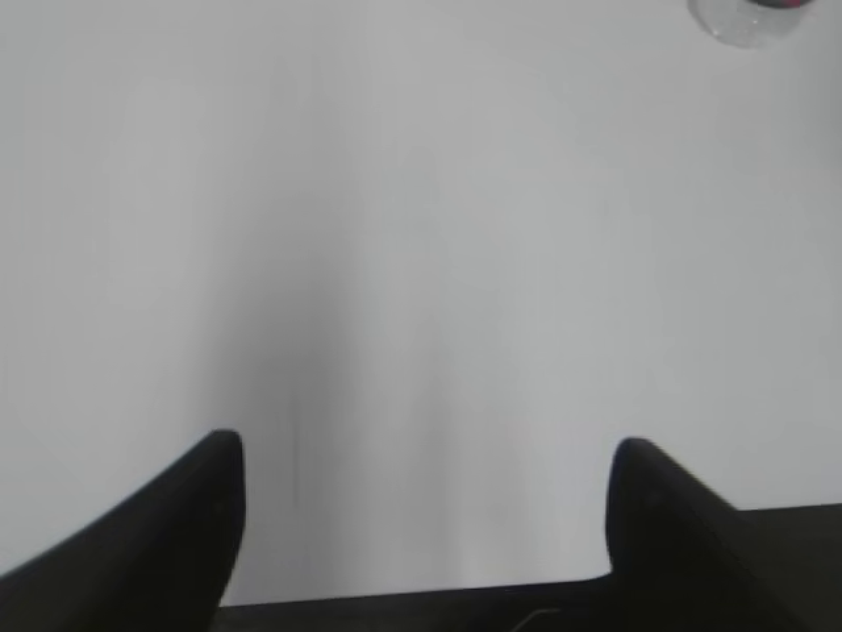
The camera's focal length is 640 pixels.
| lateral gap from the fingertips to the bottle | right 18.6 centimeters |
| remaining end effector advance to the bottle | 32.9 centimeters |
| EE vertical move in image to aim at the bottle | up |
